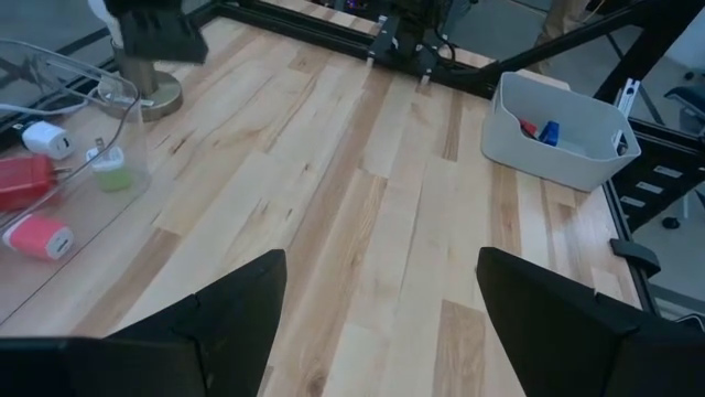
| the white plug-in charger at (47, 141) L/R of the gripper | left |
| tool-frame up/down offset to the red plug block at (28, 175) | 3.6 cm down |
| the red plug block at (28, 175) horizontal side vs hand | left |
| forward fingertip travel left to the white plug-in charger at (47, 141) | 27.1 cm |
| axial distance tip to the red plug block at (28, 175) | 22.7 cm |
